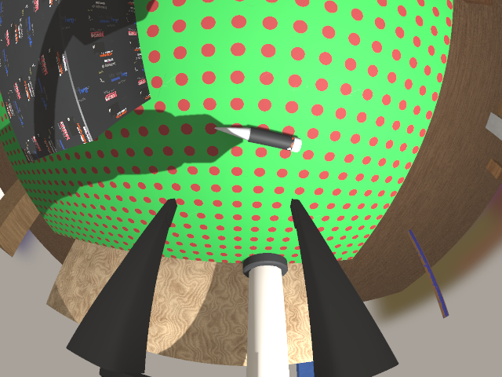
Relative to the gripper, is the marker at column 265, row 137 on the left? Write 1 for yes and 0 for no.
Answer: 0
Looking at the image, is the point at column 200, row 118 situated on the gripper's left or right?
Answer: left
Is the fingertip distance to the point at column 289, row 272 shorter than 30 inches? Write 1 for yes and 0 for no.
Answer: 1
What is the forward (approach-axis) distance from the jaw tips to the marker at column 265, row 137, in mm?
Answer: 83 millimetres
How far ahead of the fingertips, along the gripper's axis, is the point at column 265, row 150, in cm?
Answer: 9.7 centimetres
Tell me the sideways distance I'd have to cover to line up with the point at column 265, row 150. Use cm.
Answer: 3.0 centimetres right
